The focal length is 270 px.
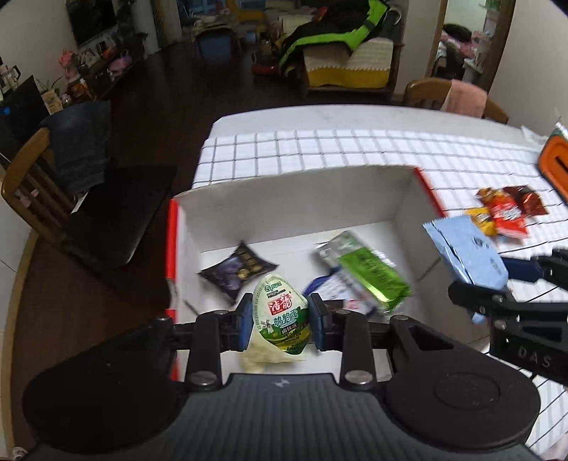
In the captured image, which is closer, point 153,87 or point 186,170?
point 186,170

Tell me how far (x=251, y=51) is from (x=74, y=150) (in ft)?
9.039

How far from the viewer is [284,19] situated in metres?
1.775

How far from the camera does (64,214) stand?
2.468 feet

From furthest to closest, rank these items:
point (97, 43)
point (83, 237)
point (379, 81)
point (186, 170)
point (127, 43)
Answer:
point (127, 43) → point (97, 43) → point (379, 81) → point (186, 170) → point (83, 237)

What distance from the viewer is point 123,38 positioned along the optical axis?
2.471 m

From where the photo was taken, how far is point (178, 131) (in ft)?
5.600

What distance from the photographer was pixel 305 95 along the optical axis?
5.930 ft

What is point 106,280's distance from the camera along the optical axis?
1.050m

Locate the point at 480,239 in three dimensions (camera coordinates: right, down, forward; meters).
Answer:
(0.161, 0.003, 0.171)

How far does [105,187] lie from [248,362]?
92.8 centimetres

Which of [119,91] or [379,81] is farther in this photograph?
[119,91]

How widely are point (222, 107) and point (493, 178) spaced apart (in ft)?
6.241

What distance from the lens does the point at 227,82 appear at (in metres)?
2.119

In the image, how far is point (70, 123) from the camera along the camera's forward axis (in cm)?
65.2

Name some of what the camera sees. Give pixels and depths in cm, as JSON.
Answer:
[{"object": "green packet", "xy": [366, 271], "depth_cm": 27.7}, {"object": "wooden chair", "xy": [71, 202], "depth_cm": 77.8}, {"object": "green-and-white egg snack pack", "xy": [280, 316], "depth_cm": 13.4}, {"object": "dark packet", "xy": [238, 271], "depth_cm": 28.7}, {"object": "open white box", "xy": [291, 192], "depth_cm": 28.1}]

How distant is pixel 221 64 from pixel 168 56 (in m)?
1.193

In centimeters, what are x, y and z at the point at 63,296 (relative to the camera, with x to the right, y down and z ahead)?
(-112.7, 31.1, 101.1)
